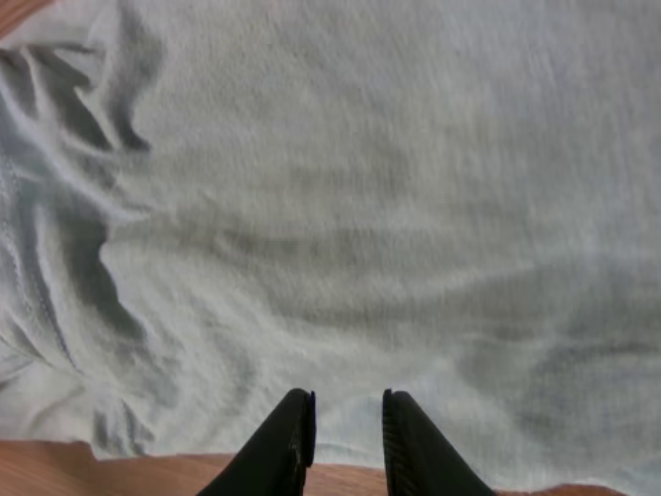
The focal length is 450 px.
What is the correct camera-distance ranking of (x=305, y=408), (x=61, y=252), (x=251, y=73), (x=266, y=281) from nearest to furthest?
(x=305, y=408)
(x=251, y=73)
(x=266, y=281)
(x=61, y=252)

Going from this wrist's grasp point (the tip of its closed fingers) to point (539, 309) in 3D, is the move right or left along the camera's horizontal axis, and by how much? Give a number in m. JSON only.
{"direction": "right", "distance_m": 0.053}

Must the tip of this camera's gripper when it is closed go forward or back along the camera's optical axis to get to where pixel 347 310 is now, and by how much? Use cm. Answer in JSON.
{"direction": "forward", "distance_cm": 5.3}

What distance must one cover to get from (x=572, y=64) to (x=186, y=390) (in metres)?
0.19

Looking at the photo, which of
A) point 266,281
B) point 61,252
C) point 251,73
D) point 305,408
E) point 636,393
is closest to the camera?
point 305,408

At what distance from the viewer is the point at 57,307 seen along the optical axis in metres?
0.22

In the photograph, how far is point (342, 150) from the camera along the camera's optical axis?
0.13 m

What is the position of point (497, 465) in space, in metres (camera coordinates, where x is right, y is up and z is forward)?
(0.053, -0.068, 0.138)

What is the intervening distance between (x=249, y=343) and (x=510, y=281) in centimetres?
10.2

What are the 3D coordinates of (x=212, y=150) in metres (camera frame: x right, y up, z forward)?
(-0.041, 0.034, 0.157)

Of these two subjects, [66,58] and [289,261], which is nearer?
[289,261]

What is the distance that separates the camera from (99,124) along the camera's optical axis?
17.8 centimetres

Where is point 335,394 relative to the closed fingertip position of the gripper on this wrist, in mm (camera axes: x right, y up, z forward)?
(-2, -19, 70)

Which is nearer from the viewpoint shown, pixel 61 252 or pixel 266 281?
pixel 266 281

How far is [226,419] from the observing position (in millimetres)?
200

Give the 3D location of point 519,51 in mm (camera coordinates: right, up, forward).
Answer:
(44, 46, 102)

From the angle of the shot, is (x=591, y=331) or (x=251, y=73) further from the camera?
(x=251, y=73)

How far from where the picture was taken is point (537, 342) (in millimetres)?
122

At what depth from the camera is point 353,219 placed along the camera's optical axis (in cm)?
13.9

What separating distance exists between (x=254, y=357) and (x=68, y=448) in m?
0.20

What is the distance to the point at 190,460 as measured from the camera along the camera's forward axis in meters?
0.23

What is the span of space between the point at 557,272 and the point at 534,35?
0.06 meters

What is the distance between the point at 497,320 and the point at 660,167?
5.5 cm

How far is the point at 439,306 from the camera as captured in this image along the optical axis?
13.2 centimetres

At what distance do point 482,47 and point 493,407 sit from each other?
10.1cm

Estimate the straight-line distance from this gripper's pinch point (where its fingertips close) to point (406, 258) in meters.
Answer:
0.05

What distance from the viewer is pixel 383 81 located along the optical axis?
0.12 meters
